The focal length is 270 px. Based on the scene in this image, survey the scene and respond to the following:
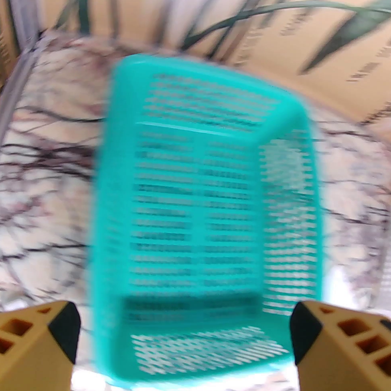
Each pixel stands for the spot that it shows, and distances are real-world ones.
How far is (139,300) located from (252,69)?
44.2 cm

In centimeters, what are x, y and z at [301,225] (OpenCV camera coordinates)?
(13.6, 3.9, 32.4)

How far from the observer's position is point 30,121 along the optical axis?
31.0 cm

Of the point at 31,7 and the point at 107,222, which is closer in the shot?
the point at 107,222

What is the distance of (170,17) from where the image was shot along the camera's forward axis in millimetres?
357

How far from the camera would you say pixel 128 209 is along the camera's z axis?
329mm

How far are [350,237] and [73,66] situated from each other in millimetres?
582

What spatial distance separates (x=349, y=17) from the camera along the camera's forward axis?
295 mm

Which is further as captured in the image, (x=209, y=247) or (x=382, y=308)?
(x=382, y=308)

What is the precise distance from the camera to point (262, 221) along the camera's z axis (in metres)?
0.384

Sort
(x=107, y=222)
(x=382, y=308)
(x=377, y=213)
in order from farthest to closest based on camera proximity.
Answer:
(x=377, y=213) > (x=382, y=308) > (x=107, y=222)

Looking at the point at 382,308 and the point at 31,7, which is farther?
the point at 382,308

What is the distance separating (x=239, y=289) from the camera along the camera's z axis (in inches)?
13.97

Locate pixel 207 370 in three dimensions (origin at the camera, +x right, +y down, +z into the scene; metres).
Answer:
(0.014, 0.173, 0.220)

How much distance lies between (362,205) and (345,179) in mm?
76

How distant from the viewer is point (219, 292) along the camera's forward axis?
1.130ft

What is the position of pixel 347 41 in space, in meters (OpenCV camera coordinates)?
(0.272, -0.265, 0.347)

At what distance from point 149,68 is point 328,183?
1.235 feet

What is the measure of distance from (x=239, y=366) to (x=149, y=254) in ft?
0.576

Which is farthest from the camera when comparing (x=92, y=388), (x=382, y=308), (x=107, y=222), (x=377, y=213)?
(x=377, y=213)

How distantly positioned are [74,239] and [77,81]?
233 mm

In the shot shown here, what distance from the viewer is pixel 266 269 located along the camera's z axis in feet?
1.199

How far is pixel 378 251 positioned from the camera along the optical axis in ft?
1.588
